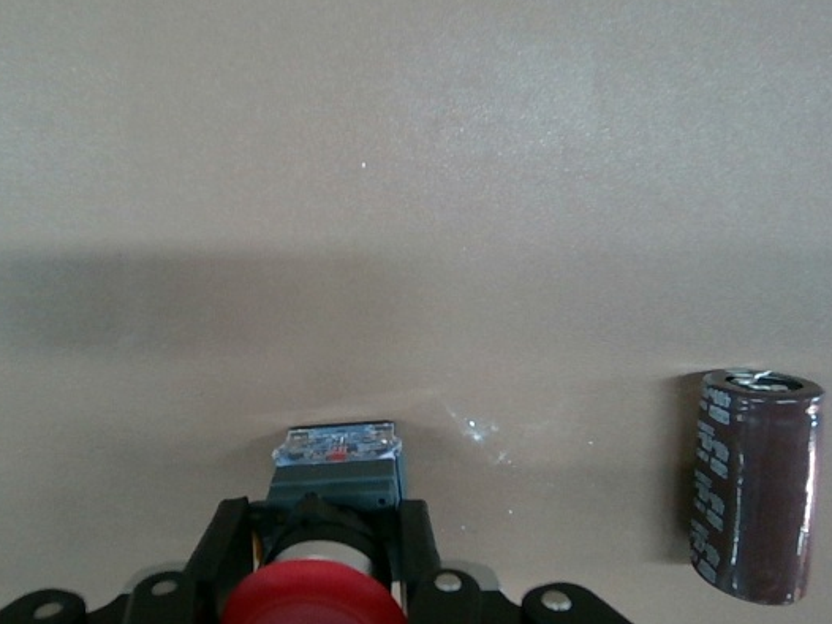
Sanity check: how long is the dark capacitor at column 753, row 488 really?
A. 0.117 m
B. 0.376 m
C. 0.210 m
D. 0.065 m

D

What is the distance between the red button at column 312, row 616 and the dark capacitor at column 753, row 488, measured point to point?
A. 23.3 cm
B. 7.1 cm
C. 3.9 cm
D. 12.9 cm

D

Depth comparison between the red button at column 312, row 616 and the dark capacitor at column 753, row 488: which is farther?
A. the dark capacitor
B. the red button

A

